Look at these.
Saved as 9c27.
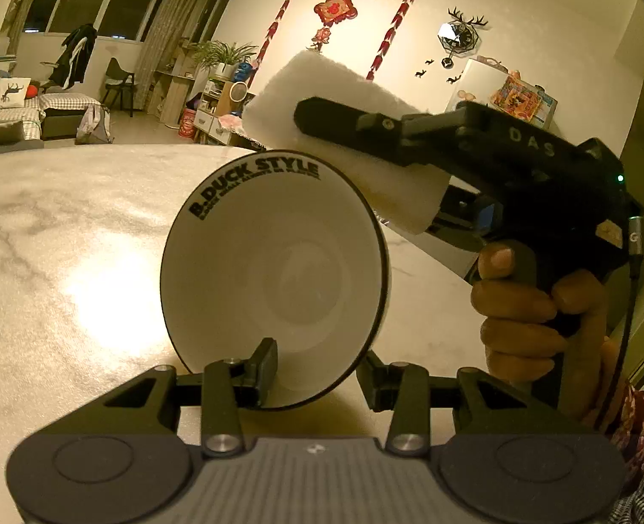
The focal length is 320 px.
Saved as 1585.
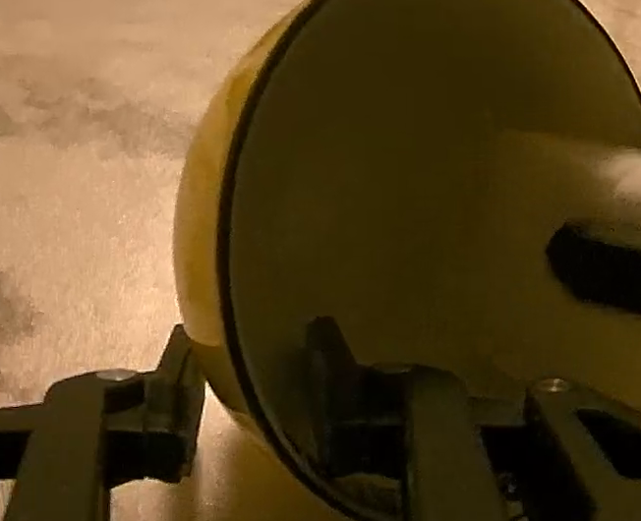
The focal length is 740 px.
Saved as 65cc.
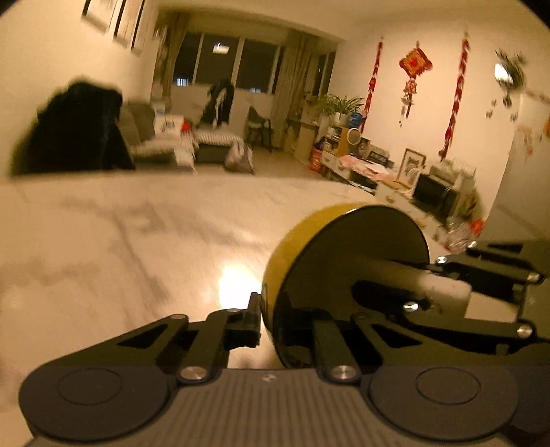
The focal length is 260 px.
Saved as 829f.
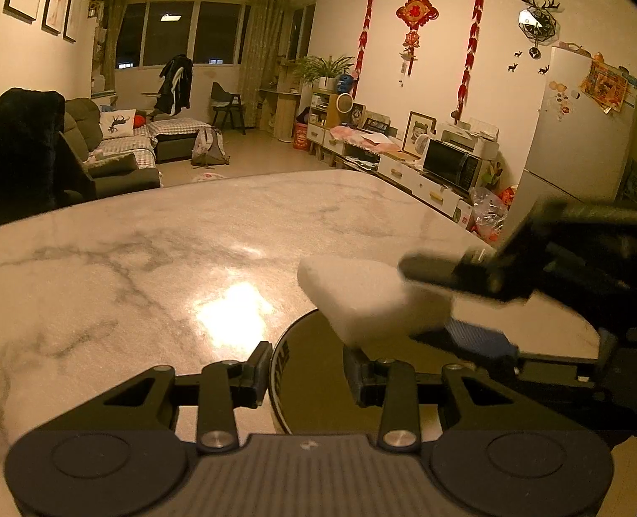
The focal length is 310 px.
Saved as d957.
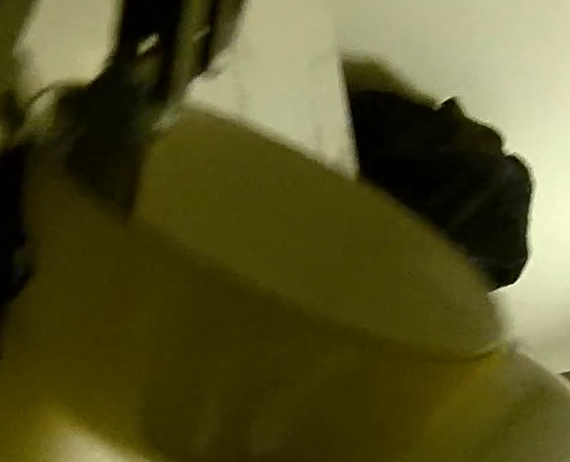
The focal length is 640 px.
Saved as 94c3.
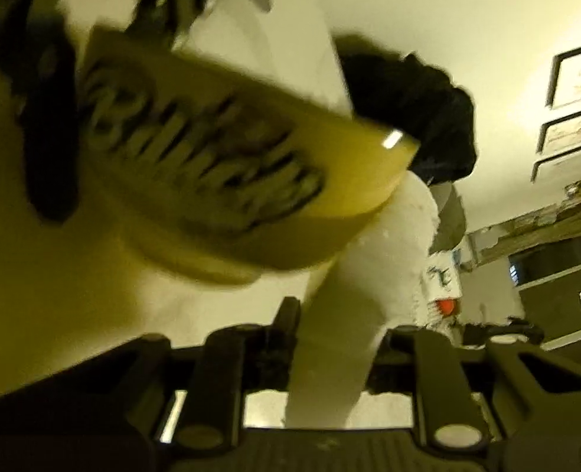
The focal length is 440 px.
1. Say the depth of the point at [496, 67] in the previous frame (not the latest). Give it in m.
1.35m
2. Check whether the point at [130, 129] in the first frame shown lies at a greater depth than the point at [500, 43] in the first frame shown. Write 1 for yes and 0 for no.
1
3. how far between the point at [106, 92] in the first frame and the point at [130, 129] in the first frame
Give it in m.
1.01m
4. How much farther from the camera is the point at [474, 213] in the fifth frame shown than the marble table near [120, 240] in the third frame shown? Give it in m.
0.91m
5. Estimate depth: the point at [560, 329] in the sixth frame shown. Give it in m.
4.03m
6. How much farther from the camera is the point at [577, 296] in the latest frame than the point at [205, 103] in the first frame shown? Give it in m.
0.90m
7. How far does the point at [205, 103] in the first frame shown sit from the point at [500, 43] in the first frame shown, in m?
3.07m
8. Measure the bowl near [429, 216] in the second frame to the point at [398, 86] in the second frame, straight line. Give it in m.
0.03m
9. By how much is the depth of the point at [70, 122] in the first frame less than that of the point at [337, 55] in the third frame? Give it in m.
1.38m
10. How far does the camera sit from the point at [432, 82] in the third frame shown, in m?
1.94m
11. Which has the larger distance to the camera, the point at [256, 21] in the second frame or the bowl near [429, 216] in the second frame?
the point at [256, 21] in the second frame
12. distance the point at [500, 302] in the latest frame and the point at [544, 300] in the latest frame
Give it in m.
0.51m
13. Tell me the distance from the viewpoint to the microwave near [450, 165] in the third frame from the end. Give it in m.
2.15m
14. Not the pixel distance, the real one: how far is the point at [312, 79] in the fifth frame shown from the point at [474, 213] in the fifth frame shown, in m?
0.66m
